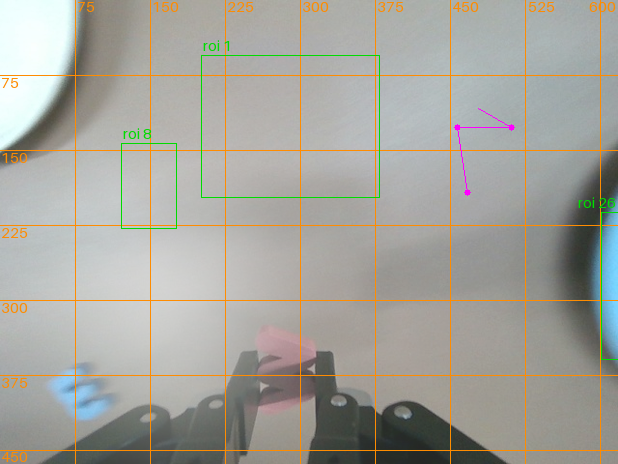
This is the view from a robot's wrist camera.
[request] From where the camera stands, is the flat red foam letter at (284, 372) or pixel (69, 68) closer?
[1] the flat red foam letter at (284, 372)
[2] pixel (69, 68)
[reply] 1
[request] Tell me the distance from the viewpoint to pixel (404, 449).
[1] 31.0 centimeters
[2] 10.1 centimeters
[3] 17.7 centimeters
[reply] 2
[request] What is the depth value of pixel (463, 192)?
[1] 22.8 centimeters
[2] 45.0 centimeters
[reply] 1
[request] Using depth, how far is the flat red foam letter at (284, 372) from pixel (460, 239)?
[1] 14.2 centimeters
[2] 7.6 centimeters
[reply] 1
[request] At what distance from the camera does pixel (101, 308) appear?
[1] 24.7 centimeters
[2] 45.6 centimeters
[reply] 1
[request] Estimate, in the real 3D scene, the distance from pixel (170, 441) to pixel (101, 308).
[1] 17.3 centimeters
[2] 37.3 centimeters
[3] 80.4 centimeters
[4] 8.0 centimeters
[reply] 1
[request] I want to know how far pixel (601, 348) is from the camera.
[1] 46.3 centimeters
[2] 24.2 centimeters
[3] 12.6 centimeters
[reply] 2
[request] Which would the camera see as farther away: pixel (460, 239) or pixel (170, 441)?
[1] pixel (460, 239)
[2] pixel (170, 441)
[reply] 1
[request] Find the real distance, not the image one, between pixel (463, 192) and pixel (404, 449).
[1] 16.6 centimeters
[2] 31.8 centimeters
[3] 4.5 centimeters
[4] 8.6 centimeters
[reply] 1
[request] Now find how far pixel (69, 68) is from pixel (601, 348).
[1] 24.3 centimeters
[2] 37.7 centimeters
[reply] 2
